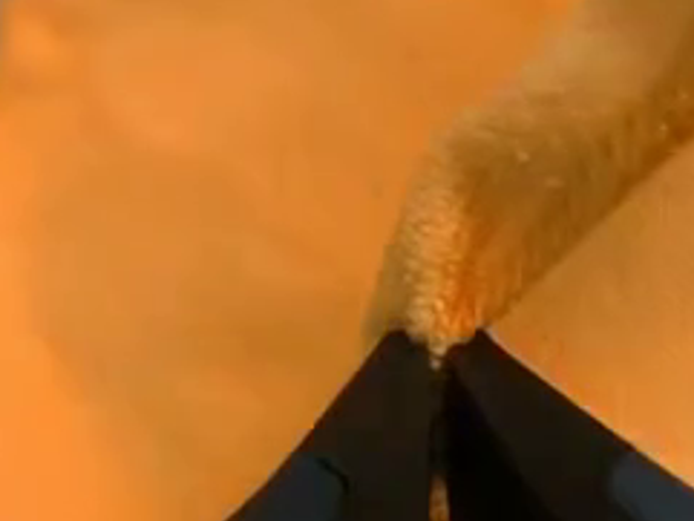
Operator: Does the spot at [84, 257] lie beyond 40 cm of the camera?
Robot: nope
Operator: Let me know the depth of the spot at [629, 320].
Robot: 16.1 cm
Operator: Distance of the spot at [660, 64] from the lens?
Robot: 13.9 cm
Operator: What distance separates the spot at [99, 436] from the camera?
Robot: 21.2 cm
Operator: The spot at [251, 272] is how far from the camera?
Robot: 20.0 cm
